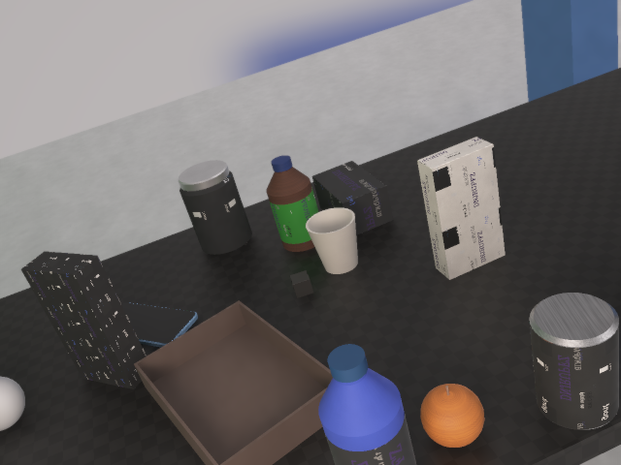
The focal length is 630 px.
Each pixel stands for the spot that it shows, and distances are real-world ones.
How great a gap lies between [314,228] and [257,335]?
0.601 feet

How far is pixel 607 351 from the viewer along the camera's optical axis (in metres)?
0.540

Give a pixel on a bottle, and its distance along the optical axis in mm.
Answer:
(291, 203), 942 mm

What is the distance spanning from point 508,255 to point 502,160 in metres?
0.289

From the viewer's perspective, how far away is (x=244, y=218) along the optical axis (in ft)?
3.381

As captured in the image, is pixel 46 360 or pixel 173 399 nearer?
pixel 173 399

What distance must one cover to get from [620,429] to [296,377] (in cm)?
34.0

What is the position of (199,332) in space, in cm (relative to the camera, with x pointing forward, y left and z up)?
(81.2, 14.3, -12.9)

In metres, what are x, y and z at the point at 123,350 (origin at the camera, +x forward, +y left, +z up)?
(0.776, 0.229, -0.145)

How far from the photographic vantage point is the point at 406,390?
68.3 centimetres

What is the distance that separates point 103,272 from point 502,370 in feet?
1.522

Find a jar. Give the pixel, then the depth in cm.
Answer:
[214, 207], 98.5 cm

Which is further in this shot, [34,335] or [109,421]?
[34,335]

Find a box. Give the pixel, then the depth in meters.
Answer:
[86,316], 0.745 meters

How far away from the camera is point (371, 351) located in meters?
0.750

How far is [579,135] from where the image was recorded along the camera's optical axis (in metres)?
1.093

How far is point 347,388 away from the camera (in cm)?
49.5

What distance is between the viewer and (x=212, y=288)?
3.134 feet

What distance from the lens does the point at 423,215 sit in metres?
0.988

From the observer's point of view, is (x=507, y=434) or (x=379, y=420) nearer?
(x=379, y=420)
